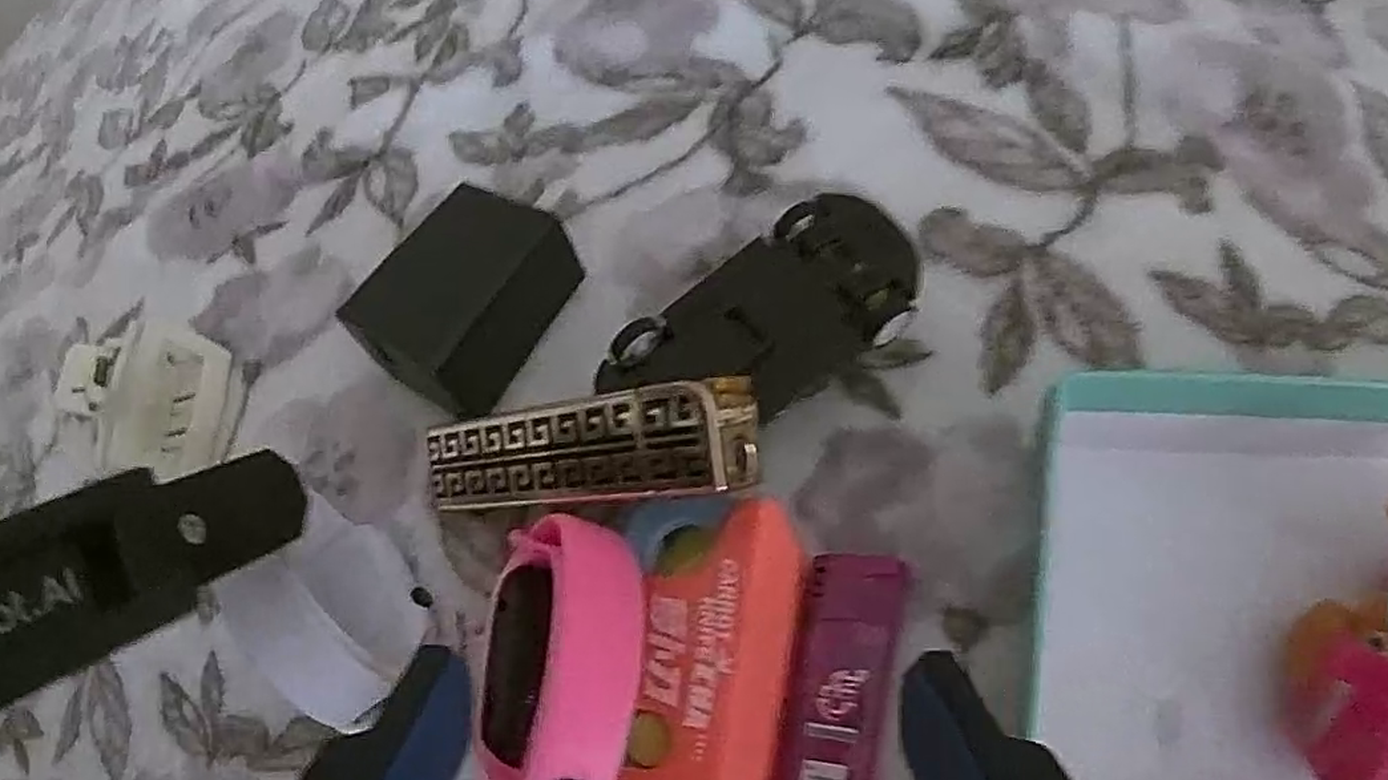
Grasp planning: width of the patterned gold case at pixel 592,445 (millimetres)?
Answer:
20 mm
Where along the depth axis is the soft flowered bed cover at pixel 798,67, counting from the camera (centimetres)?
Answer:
22.8 cm
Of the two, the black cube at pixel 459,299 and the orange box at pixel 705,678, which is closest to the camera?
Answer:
the orange box
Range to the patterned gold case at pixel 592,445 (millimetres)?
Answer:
154 mm
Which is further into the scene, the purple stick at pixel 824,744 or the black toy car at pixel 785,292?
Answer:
the black toy car
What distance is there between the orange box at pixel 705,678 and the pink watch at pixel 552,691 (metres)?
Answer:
0.032 m
